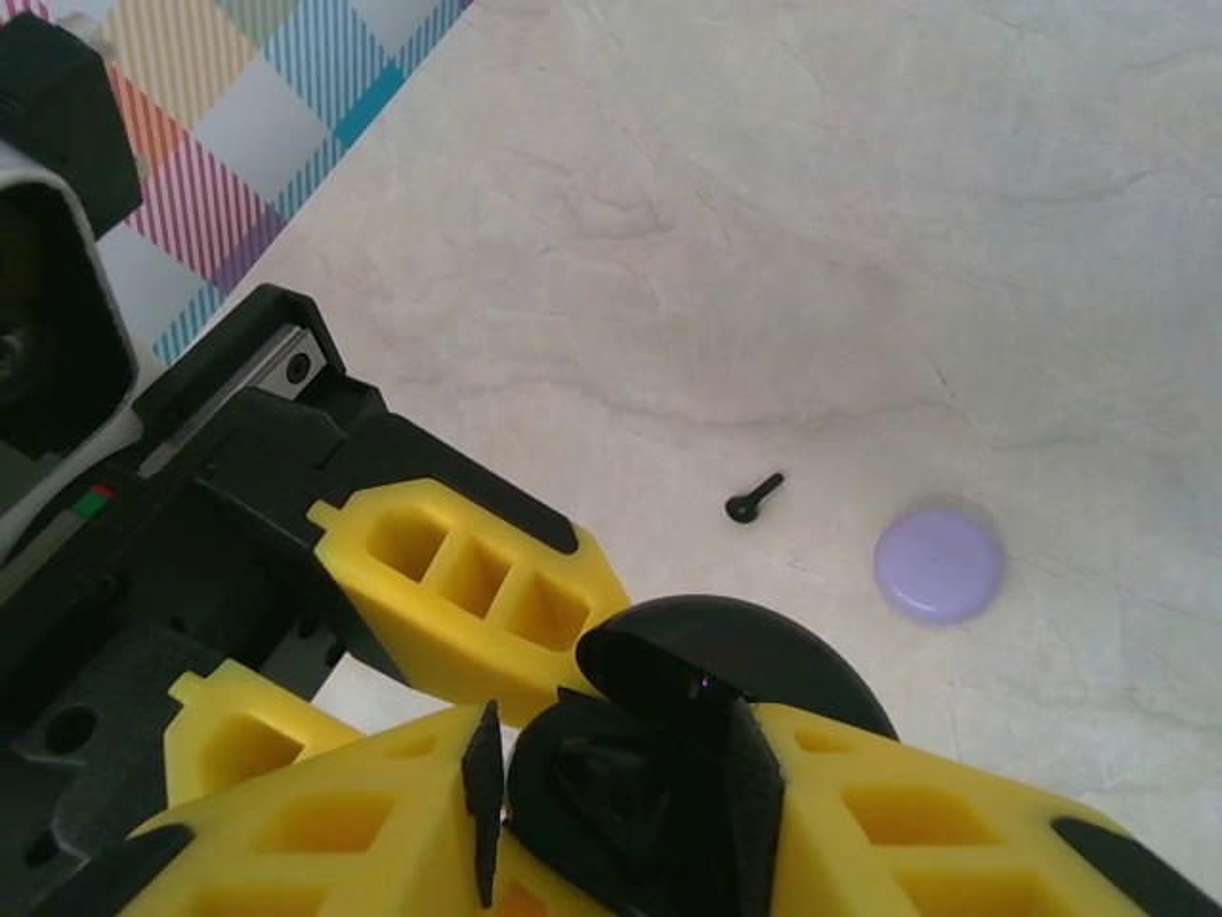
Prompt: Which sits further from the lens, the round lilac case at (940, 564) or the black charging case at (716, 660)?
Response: The round lilac case is more distant.

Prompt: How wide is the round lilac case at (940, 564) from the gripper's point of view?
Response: 0.049 m or so.

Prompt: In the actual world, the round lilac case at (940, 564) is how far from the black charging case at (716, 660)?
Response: Roughly 0.255 m in a straight line.

